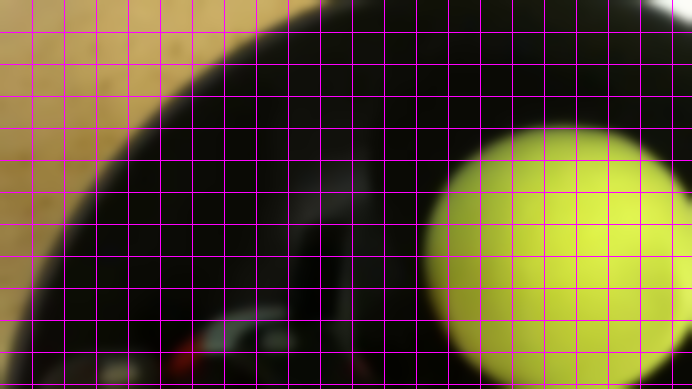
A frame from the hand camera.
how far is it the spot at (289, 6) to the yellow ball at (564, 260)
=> 8.8 cm
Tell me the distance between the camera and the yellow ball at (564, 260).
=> 16.8 cm
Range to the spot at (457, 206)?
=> 18.1 cm
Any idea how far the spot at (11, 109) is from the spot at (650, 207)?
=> 13.5 cm
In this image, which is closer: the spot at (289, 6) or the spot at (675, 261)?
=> The spot at (675, 261)
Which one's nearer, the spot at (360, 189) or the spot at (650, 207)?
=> The spot at (650, 207)
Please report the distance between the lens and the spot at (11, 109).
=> 19.5 cm
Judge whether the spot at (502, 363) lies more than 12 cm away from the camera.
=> Yes
